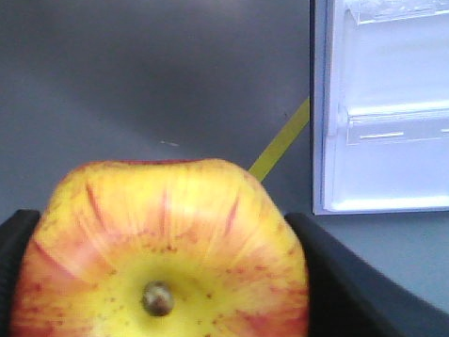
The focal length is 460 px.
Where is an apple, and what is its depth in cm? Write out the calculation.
Pixel: (163, 265)
Opposite edges: (22, 264), (305, 264)
Apparent size = 305 - 22 = 283 px
Real size: about 5.8 cm
Depth = focal length * real size / apparent size = 460 * 5.8 / 283 = 9.4 cm
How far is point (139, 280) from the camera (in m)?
0.095
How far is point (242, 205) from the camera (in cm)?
9.7
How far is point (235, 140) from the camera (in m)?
1.511
